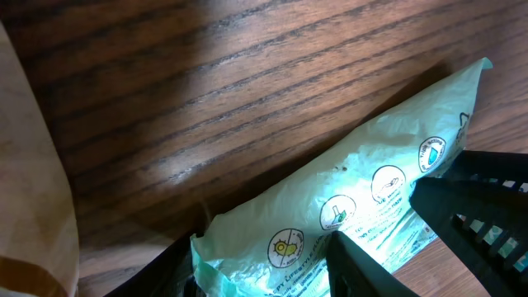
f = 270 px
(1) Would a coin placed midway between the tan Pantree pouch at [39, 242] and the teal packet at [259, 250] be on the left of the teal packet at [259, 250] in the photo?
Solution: Yes.
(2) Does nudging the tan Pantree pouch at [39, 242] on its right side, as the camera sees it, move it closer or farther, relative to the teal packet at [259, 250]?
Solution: Farther.
